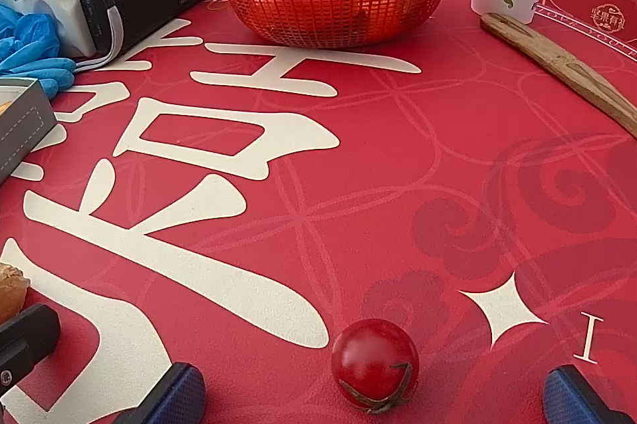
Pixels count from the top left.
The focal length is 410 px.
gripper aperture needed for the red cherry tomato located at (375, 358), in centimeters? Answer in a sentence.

A grasp on the red cherry tomato located at (375, 358) requires a jaw opening of about 2.2 cm.

